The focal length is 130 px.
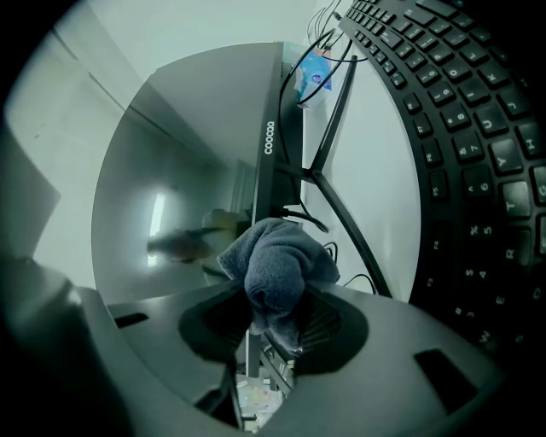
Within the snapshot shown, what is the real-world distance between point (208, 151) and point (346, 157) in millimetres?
3162

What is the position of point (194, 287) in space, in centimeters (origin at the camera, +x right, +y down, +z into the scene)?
(-172.2, 160.3, 242.0)

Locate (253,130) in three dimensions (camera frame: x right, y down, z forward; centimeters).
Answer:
(-29.0, -137.0, 183.6)

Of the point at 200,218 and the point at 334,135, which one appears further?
the point at 200,218

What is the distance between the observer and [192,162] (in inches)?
97.08

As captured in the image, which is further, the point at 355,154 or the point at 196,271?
the point at 196,271

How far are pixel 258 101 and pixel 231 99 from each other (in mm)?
367

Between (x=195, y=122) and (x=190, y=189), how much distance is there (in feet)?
4.38

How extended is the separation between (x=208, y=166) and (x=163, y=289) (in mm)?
3115

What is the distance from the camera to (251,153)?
2.46 m

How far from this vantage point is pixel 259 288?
69 mm

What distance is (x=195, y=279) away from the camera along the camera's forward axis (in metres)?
2.44

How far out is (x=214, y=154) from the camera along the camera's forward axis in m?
2.68

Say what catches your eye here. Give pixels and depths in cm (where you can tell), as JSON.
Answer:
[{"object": "monitor", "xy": [196, 171], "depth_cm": 248.4}, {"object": "cloth", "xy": [277, 265]}]

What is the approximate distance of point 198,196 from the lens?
8.200ft

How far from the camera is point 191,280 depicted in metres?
2.42

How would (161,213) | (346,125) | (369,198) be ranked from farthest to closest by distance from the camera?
1. (161,213)
2. (346,125)
3. (369,198)

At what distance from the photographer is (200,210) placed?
98.89 inches
